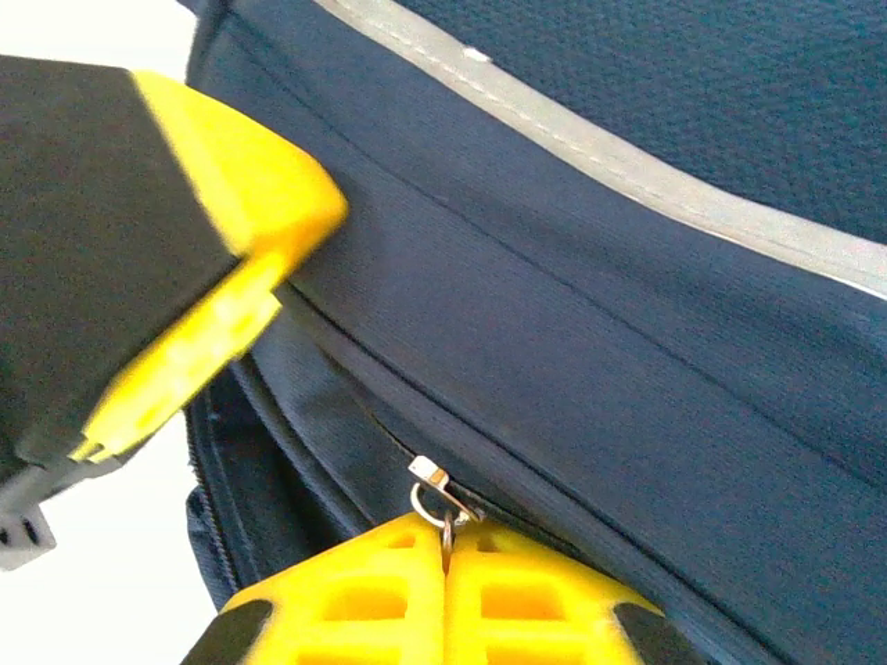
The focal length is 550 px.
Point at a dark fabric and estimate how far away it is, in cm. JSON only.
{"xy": [647, 387], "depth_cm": 7.5}
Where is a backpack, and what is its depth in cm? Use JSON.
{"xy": [596, 294], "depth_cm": 7.9}
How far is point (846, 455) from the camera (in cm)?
6.5
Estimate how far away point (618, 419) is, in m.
0.075
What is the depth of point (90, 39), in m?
0.302
